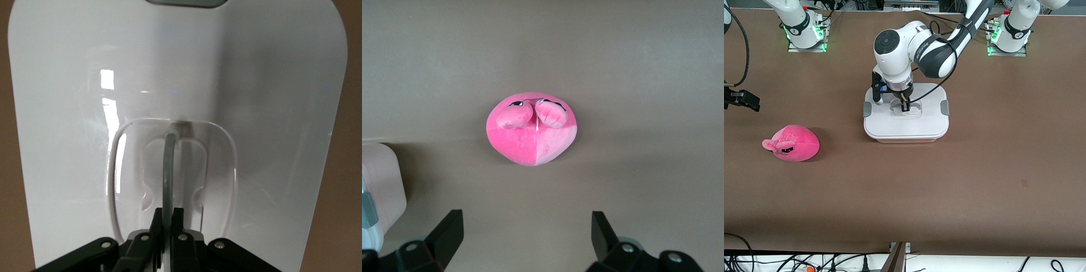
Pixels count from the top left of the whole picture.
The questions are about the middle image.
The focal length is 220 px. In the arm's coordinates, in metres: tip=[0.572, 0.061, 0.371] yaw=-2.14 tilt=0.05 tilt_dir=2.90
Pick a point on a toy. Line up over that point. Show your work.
Toy: at (531, 133)
Spot straight below the gripper: (534, 149)
Error right in the picture ≈ -0.005 m
Error up in the picture ≈ 0.031 m
Picture right, in the arm's axes = (cos(yaw), sin(yaw)) = (cos(-2.14), sin(-2.14)) = (-0.539, -0.842)
Picture up, in the arm's axes = (-sin(yaw), cos(yaw)) = (0.842, -0.539)
Move = error right · picture right + error up · picture up = -0.005 · (-0.539, -0.842) + 0.031 · (0.842, -0.539) = (0.029, -0.012) m
Goal = tip + move = (0.572, 0.061) + (0.029, -0.012) = (0.601, 0.049) m
Distance to move = √(0.029² + (-0.012)²) = 0.031 m
Lined up before moving (within 0.02 m)? 0.031 ≥ 0.02, so no
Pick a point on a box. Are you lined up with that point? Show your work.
Box: at (382, 181)
Spot straight below the gripper: (534, 149)
Error right in the picture ≈ -0.315 m
Error up in the picture ≈ -0.071 m
Picture right, in the arm's axes = (cos(yaw), sin(yaw)) = (cos(-2.14), sin(-2.14)) = (-0.539, -0.842)
Picture up, in the arm's axes = (-sin(yaw), cos(yaw)) = (0.842, -0.539)
Move = error right · picture right + error up · picture up = -0.315 · (-0.539, -0.842) + (-0.071) · (0.842, -0.539) = (0.110, 0.303) m
Goal = tip + move = (0.572, 0.061) + (0.110, 0.303) = (0.682, 0.364) m
Distance to move = √(0.110² + 0.303²) = 0.322 m
Lined up (within 0.02 m)? 0.322 ≥ 0.02, so no
